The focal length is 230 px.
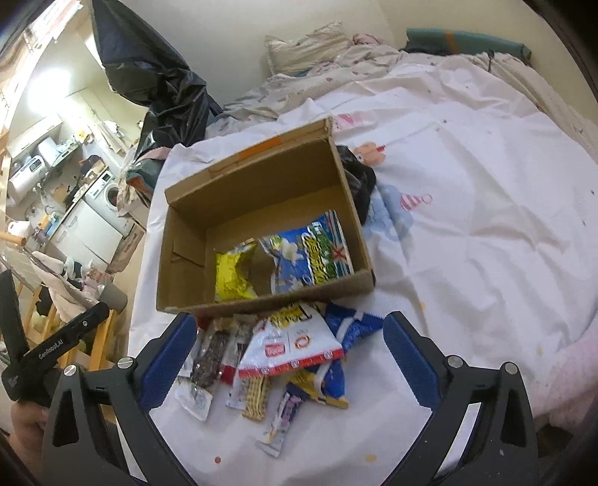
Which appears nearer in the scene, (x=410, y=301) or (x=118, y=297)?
(x=410, y=301)

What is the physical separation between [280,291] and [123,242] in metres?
2.85

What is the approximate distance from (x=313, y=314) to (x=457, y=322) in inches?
6.28

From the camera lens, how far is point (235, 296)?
0.967ft

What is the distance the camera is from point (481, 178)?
240mm

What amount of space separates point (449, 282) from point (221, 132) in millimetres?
1005

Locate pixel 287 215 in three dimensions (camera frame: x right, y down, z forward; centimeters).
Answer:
(-0.4, -5.4, 36.7)

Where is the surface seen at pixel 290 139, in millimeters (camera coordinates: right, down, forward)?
(3, -224, 435)

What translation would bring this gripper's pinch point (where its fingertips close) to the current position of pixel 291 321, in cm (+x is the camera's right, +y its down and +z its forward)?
(0.1, 4.0, 10.5)

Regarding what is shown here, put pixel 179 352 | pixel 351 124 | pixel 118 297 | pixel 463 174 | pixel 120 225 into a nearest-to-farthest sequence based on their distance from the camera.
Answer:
pixel 179 352 → pixel 463 174 → pixel 351 124 → pixel 118 297 → pixel 120 225

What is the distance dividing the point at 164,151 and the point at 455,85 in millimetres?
917

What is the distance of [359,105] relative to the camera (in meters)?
0.57

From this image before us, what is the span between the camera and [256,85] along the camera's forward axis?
1314 mm

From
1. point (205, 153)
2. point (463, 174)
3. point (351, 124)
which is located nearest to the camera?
point (463, 174)

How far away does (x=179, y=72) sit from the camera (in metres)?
0.75

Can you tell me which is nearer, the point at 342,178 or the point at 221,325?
the point at 342,178

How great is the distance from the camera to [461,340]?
17.3 centimetres

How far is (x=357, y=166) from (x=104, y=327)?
5.552ft

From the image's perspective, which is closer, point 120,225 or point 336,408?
point 336,408

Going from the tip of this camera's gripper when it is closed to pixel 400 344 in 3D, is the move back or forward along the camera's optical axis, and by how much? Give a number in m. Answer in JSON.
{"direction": "back", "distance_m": 0.042}

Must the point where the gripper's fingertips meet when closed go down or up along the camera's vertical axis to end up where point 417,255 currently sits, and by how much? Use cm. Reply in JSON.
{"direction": "up", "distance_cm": 2.9}

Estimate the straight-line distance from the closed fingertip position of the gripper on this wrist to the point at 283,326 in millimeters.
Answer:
112

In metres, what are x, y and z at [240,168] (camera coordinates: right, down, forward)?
(-0.068, -0.111, 0.302)

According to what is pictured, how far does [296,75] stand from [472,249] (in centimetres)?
149.1

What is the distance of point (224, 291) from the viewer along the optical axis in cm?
30.1

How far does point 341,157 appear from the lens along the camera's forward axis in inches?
14.93

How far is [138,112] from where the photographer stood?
2707mm
